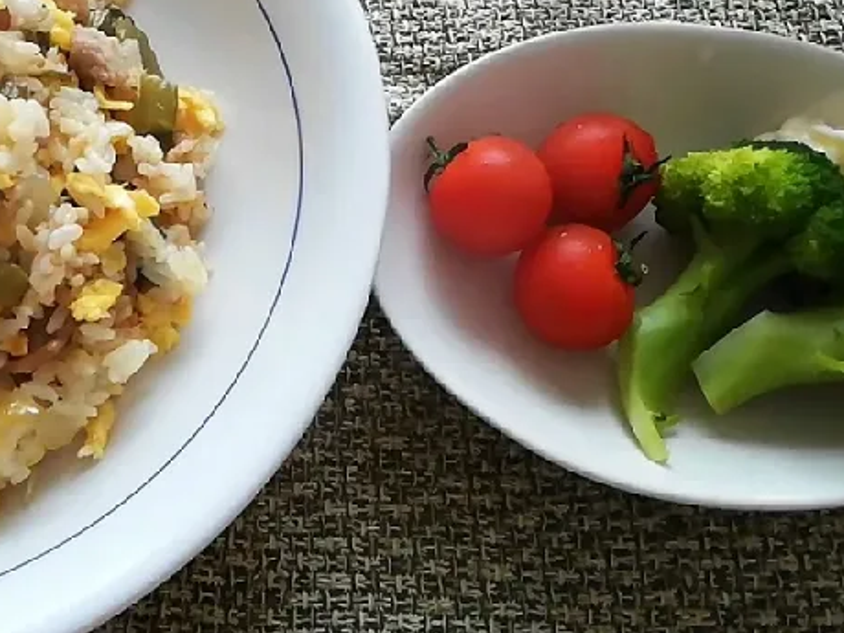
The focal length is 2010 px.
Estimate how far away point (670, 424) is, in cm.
39.6
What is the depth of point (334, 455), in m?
0.399
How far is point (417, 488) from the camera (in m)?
0.395
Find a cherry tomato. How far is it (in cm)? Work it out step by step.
Pixel: (488, 195)
Opposite edges: (424, 173), (549, 215)
Size in the image = √((549 - 424)² + (215 - 173)²) = 132 px
True size ≈ 2.6 cm
Distance = focal length × true size / size in the image = 2010 × 2.6 / 132 = 39.6 cm
